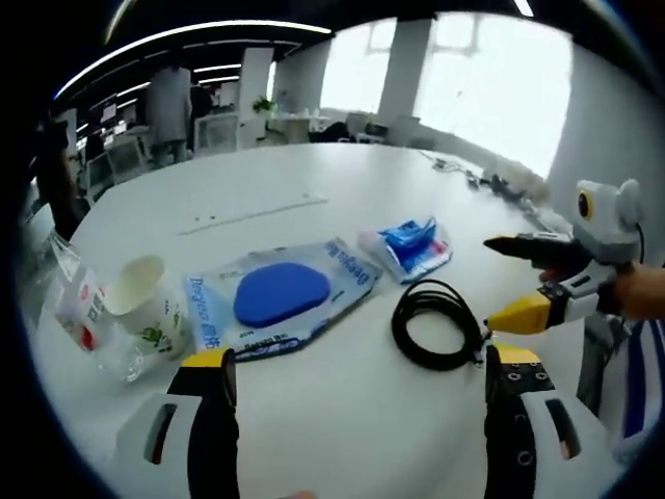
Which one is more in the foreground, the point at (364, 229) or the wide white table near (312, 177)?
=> Going with the point at (364, 229).
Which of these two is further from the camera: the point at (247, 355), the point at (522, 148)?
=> Probably the point at (522, 148).
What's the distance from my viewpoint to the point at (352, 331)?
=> 0.215 m.
